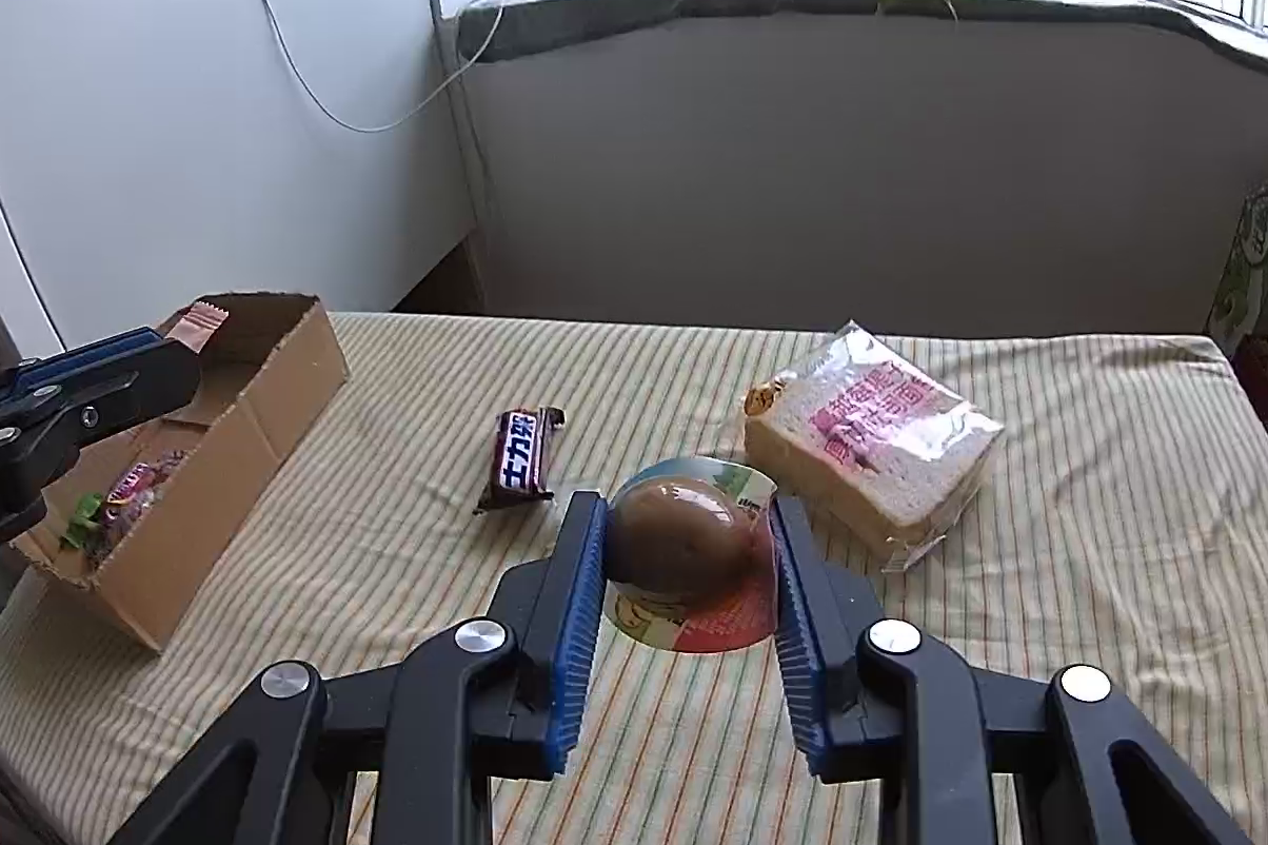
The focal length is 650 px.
(1) Panning which way, left or right, would carry the cardboard box at (x=273, y=365) out of view before it ever reaches the centre?
Solution: right
(2) With a depth crop keeping only points closer than some threshold, which of the chocolate bar at (x=524, y=431) or the brown egg-shaped snack at (x=676, y=541) could be kept while the other is removed?
Solution: the brown egg-shaped snack
(3) If a lamp at the camera lit two equally pale objects, which would get less light, the brown egg-shaped snack at (x=676, y=541) or the chocolate bar at (x=524, y=431)?
Solution: the chocolate bar
